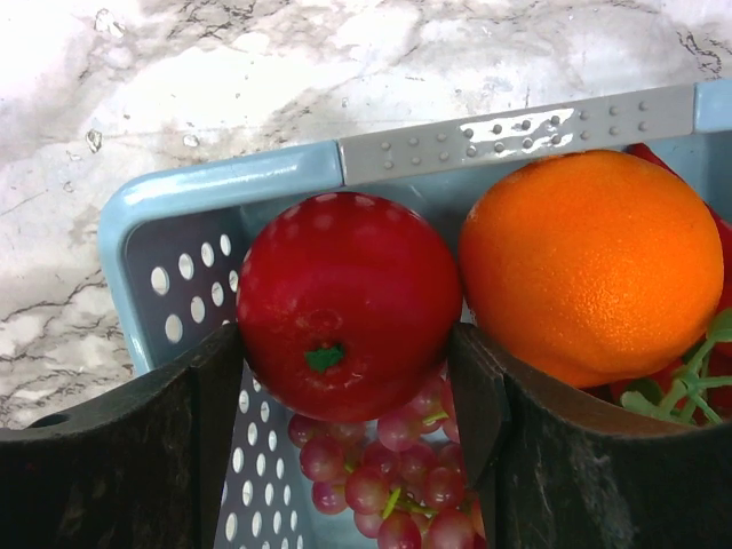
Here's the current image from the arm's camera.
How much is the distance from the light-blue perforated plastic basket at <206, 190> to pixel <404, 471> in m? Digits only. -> 0.143
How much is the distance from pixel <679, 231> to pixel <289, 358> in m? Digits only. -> 0.109
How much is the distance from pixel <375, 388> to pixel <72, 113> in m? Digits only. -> 0.169
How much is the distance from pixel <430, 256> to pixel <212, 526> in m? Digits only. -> 0.091
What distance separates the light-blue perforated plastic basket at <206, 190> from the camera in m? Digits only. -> 0.107
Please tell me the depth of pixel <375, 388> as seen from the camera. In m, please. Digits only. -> 0.130
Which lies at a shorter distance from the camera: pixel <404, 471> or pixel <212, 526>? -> pixel <212, 526>
